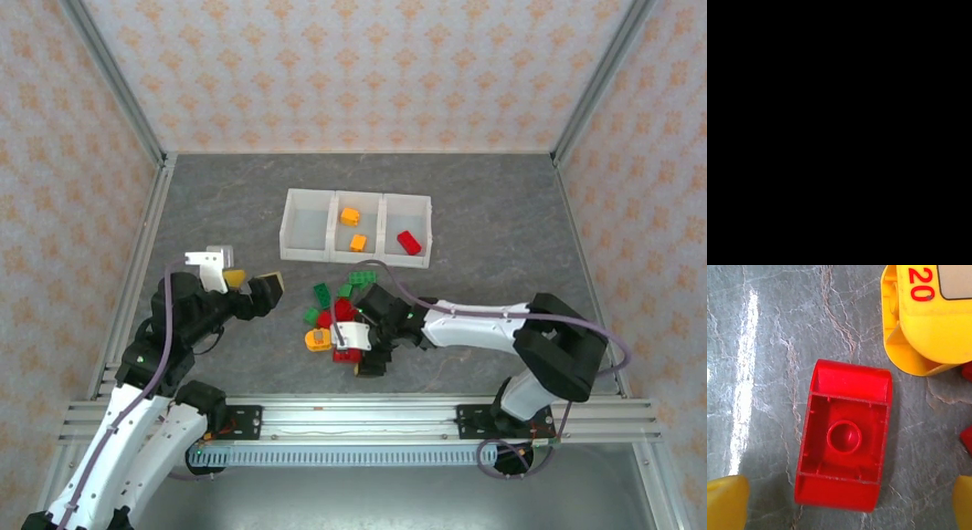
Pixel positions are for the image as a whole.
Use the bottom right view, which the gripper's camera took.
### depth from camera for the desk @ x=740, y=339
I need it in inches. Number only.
4.7

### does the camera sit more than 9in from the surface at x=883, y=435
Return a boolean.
false

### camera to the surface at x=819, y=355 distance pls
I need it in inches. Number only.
4.7

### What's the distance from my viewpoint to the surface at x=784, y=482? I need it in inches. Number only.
4.5

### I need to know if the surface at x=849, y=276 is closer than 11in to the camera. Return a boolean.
true

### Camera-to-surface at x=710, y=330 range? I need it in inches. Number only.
4.7

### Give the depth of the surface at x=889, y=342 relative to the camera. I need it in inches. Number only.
4.6

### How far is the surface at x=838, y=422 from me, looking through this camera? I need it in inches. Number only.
4.0

